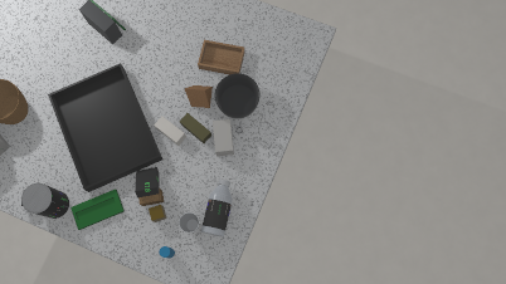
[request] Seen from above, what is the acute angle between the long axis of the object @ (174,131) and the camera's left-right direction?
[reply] 38°
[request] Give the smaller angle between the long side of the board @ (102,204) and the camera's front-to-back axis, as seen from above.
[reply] 70°
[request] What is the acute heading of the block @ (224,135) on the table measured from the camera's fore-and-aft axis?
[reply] 3°
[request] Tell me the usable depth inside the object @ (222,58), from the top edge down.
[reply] 2 cm
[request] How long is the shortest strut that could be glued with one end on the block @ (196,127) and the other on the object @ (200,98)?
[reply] 3 cm
